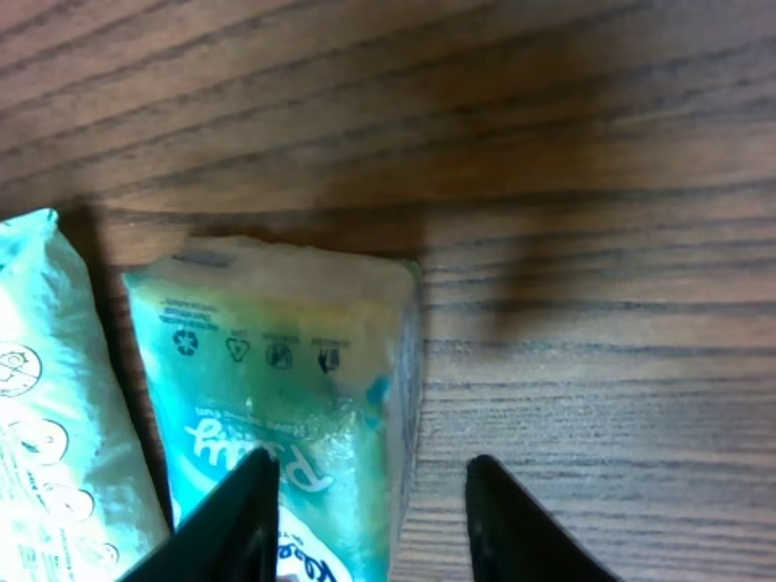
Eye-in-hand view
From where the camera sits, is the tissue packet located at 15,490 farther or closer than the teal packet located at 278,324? farther
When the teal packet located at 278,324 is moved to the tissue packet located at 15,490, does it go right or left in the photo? left
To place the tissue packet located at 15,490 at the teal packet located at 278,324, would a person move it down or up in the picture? up
